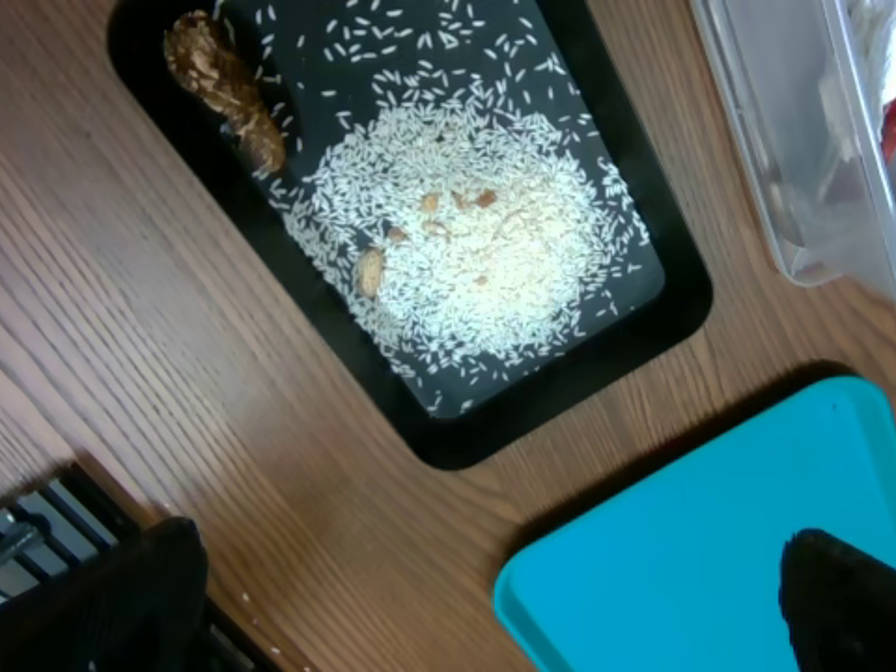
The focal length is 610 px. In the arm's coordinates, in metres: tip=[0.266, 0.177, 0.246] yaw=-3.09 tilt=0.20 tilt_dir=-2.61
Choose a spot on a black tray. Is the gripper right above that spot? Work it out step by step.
Black tray: at (460, 441)
Going straight down, the gripper lands at: (415, 236)
Gap right in the picture ~ 0.022 m
Gap up in the picture ~ -0.123 m
Picture right, in the arm's axes = (cos(yaw), sin(yaw)) = (cos(-3.09), sin(-3.09)) = (-0.999, -0.052)
Picture up, in the arm's axes = (-sin(yaw), cos(yaw)) = (0.052, -0.999)
Move = gap right * picture right + gap up * picture up = 0.022 * (-0.999, -0.052) + (-0.123) * (0.052, -0.999) = (-0.028, 0.122) m
New position = tip + move = (0.266, 0.177) + (-0.028, 0.122) = (0.238, 0.299) m
Length of the move = sqrt((-0.028)**2 + 0.122**2) = 0.125 m
Lined up (within 0.02 m)? 0.125 >= 0.02, so no
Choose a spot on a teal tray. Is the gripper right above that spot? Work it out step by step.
Teal tray: at (641, 590)
Going straight down, the gripper lands at: (415, 236)
Gap right in the picture ~ 0.157 m
Gap up in the picture ~ -0.270 m
Picture right, in the arm's axes = (cos(yaw), sin(yaw)) = (cos(-3.09), sin(-3.09)) = (-0.999, -0.052)
Picture up, in the arm's axes = (-sin(yaw), cos(yaw)) = (0.052, -0.999)
Move = gap right * picture right + gap up * picture up = 0.157 * (-0.999, -0.052) + (-0.270) * (0.052, -0.999) = (-0.171, 0.262) m
New position = tip + move = (0.266, 0.177) + (-0.171, 0.262) = (0.095, 0.439) m
Length of the move = sqrt((-0.171)**2 + 0.262**2) = 0.313 m
Lined up (within 0.02 m)? 0.313 >= 0.02, so no
